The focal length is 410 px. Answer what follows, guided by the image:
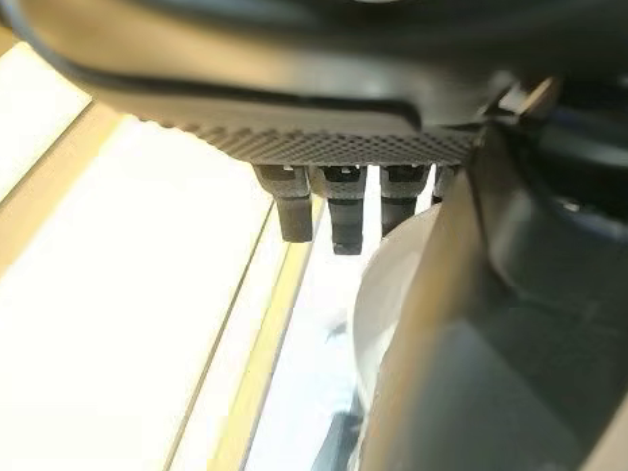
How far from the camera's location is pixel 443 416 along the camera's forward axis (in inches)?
2.27

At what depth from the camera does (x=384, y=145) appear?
0.242 ft

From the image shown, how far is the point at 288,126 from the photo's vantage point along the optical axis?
0.07 meters

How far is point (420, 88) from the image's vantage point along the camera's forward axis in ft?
0.18

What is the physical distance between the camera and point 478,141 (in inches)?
2.45

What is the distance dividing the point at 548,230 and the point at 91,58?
58mm

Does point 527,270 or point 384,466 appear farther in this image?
point 384,466

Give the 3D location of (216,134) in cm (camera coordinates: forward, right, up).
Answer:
(7.7, -1.6, 1.7)

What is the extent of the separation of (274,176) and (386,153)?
0.06m

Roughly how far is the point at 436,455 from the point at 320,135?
2.26 inches

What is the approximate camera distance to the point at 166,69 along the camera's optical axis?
0.06 metres

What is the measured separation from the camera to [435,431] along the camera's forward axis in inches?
2.35

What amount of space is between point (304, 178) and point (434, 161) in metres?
0.06

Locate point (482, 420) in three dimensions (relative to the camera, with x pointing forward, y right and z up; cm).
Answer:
(5.6, 2.5, -2.8)

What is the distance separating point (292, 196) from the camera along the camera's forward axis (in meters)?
0.14

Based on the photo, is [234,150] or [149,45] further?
[234,150]

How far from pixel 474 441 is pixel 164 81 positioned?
0.07m

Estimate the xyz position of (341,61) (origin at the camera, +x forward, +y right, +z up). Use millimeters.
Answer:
(55, 4, 22)

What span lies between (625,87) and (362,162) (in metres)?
0.05

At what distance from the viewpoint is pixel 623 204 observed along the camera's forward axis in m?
0.05
